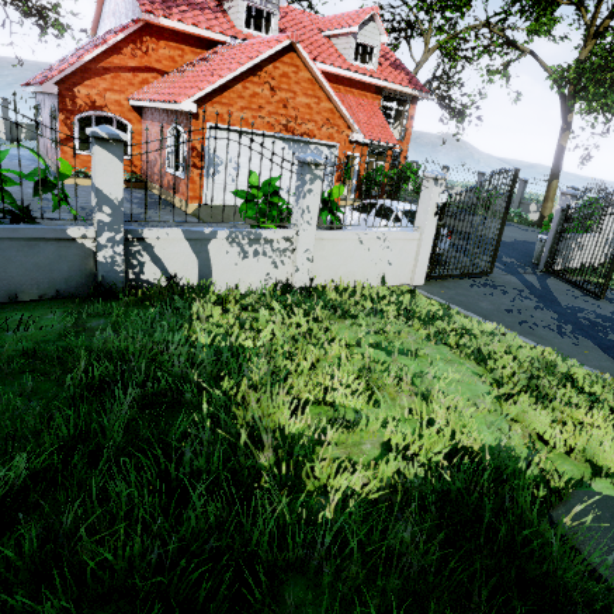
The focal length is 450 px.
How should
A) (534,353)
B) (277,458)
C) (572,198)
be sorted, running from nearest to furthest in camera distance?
(277,458) < (534,353) < (572,198)

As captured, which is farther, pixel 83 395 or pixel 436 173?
pixel 436 173

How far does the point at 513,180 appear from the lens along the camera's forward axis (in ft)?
37.1

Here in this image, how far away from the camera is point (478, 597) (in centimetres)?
284

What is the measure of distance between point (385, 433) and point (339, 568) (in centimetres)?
152

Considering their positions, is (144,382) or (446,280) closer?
(144,382)

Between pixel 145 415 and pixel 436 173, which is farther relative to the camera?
pixel 436 173

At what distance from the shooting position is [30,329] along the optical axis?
5179 millimetres

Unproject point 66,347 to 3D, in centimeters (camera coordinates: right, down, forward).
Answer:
(-263, 44, 523)

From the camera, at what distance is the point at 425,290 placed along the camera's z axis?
10249 millimetres

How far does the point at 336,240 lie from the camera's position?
8898 mm

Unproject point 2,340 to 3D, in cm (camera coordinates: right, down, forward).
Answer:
(-330, 36, 522)

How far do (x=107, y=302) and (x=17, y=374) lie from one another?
217cm

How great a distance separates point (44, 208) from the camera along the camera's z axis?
12.9 metres

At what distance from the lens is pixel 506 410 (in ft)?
17.3

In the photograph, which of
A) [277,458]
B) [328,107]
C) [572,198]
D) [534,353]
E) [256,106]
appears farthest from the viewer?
[328,107]

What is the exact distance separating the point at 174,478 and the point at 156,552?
0.73 meters

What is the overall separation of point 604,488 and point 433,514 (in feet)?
7.21

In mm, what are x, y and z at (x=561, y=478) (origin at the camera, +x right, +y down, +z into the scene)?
(2487, 1662, 4230)

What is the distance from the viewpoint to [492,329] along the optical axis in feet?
25.9

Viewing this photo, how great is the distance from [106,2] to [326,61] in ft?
37.3

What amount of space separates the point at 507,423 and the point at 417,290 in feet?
17.4

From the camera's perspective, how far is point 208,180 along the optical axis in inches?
590
